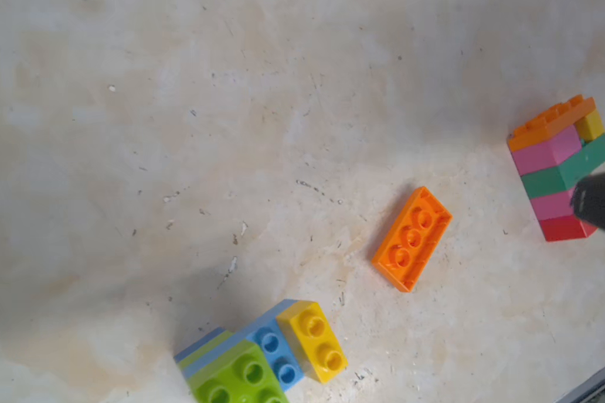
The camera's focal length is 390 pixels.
### Of the yellow brick at pixel (x=304, y=324) and the orange oblong plastic brick at pixel (x=410, y=243), is the orange oblong plastic brick at pixel (x=410, y=243) the one that isn't nearer the camera?
Yes

### If a grasp were aimed at the exact centre of this view, on which side of the gripper would the orange oblong plastic brick at pixel (x=410, y=243) be, right or left?
Right

### If every pixel's y were replaced by height minus y, which side would the orange oblong plastic brick at pixel (x=410, y=243) land on, left or right?
Right

### Pulled directly away from the camera, would the orange oblong plastic brick at pixel (x=410, y=243) lead the way ahead of the yellow brick at pixel (x=304, y=324)?
Yes

